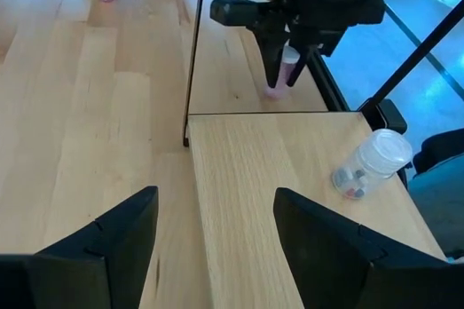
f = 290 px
If the next step is backing off from the white cap at column 385, row 149, which way, left or right in the camera image, should the gripper head? Answer: left
If a laser dot intended for the white cap at column 385, row 149 fell on the pink bottle at column 274, row 92, would the dot be off to the left or right of where it should be? Answer: left
If you crop this photo from the top edge downward, is the pink bottle at column 274, row 92 the last of the two to be cut away, compared with the white cap at column 385, row 149? Answer: no
If a waterline drawn on the image rose steadily from its bottom edge, which of the pink bottle at column 274, row 92 or the white cap at column 385, row 149 would it reach last? Answer: the pink bottle
